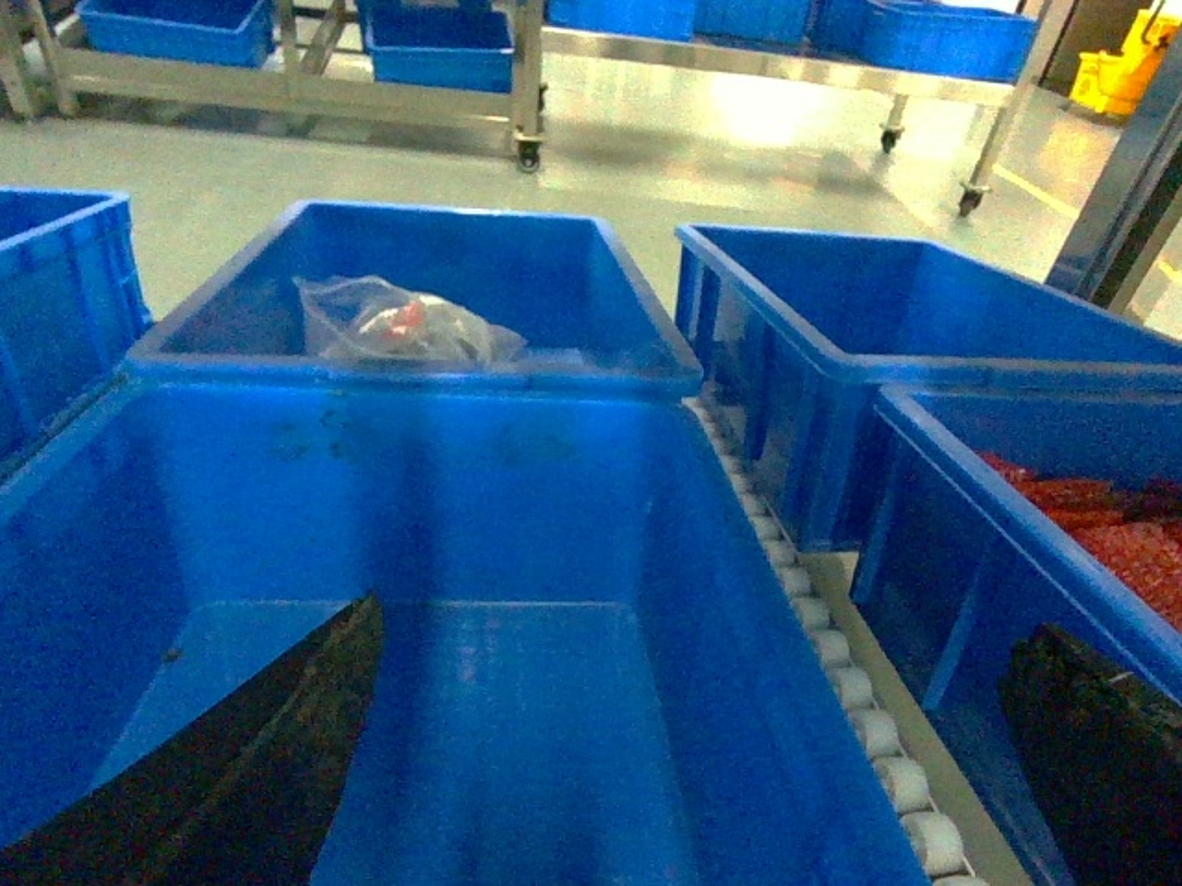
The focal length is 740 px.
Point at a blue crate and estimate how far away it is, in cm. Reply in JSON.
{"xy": [798, 322], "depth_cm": 57.0}
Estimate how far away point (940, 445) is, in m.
0.431
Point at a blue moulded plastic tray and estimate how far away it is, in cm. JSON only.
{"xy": [231, 331], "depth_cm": 56.3}
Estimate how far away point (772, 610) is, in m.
0.298
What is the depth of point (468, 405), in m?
0.436
